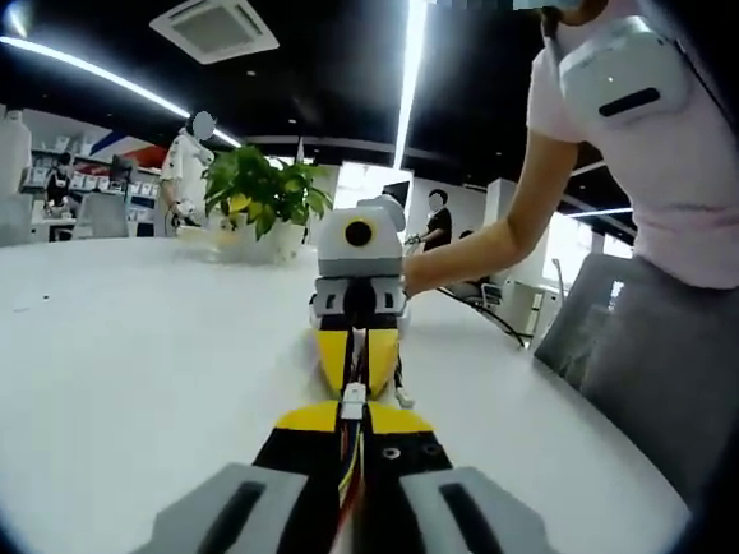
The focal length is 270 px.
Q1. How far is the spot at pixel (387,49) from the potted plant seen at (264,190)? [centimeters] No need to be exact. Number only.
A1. 270

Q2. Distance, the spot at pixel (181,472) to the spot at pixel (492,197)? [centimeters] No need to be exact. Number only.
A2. 602

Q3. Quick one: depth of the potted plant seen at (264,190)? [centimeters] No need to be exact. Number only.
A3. 62

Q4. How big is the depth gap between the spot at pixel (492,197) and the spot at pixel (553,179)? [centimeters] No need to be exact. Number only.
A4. 486

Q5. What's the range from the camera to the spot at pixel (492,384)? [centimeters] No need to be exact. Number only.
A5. 21

